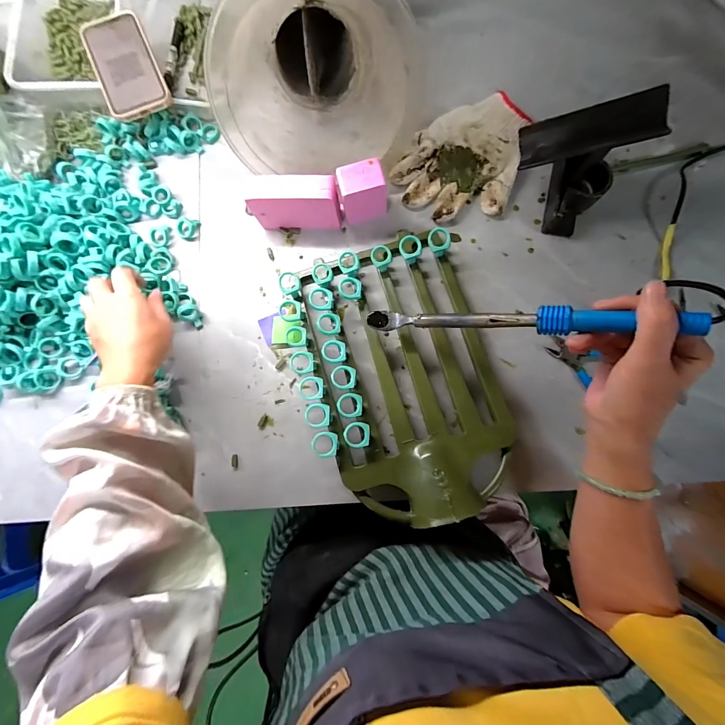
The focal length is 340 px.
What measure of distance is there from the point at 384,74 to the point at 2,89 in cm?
51.6

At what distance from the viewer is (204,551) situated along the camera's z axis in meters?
0.331

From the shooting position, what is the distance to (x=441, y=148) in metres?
0.470

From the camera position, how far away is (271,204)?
0.426 meters

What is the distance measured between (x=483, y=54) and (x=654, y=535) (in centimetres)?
65.5

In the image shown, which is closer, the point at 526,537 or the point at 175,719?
the point at 175,719

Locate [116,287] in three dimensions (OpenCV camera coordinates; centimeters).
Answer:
(-27.1, -8.2, 37.9)

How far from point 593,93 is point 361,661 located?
75.2 cm

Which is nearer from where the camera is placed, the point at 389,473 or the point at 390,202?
the point at 389,473

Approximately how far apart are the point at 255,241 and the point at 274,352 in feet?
0.519

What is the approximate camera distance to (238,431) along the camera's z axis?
436 mm

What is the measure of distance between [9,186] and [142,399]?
39.5cm

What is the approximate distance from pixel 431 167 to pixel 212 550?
523 mm

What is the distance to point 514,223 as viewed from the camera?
1.509 feet

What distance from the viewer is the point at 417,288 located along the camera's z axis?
44.0cm

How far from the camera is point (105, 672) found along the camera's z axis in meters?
0.222

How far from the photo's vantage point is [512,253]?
453 millimetres

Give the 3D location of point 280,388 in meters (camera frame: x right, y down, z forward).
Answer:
(-0.105, 0.033, 0.441)

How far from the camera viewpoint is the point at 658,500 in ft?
2.234

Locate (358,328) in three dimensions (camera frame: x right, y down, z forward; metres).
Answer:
(-0.006, -0.044, 0.446)

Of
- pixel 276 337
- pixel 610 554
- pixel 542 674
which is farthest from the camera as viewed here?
pixel 276 337

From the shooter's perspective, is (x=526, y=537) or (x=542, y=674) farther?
(x=526, y=537)

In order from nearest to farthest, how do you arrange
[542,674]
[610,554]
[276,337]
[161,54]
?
[542,674] → [610,554] → [276,337] → [161,54]
